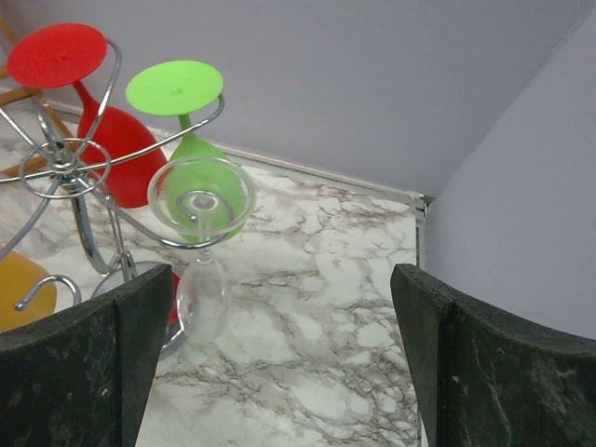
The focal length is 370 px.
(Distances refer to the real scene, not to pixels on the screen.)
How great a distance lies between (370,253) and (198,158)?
0.445m

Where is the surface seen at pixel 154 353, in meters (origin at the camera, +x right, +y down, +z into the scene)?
(-0.051, 0.044, 0.126)

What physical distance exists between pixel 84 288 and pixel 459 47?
625 millimetres

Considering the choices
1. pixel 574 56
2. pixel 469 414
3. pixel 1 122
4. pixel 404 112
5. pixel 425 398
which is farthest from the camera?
pixel 1 122

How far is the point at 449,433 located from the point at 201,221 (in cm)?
18.2

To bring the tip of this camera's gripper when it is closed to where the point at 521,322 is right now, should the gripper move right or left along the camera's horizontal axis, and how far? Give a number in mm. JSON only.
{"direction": "right", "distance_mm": 60}

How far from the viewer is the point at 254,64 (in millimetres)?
566

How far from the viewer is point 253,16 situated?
1.654 ft

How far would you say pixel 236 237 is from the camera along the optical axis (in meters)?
0.613

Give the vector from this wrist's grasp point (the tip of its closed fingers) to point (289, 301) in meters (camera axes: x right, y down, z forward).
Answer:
(-0.010, 0.100, 0.422)

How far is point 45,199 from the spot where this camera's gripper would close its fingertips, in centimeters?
18.8

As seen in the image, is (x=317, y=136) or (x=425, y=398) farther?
(x=317, y=136)

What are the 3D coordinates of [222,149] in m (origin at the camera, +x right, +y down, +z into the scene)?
(-0.150, -0.146, 0.707)

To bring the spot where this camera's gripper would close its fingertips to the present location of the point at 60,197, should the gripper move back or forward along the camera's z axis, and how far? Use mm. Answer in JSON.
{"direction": "forward", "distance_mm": 97}

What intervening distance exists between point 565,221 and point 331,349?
0.343 m

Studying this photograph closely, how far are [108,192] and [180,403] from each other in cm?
28.5

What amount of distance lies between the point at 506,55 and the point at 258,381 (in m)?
0.559

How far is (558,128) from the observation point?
44.1 centimetres

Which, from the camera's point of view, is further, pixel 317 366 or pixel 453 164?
pixel 453 164

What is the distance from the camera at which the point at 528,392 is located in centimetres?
6.4

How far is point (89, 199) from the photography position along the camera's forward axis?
0.600 meters

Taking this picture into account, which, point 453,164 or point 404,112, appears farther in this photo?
point 453,164

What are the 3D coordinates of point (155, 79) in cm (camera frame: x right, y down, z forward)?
(-11.7, -11.8, 29.4)

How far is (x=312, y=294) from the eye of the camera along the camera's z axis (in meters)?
0.584

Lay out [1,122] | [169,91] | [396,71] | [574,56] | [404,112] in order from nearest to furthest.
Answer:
[169,91]
[574,56]
[396,71]
[404,112]
[1,122]

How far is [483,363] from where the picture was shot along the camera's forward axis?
0.258 feet

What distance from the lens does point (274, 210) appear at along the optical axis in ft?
2.151
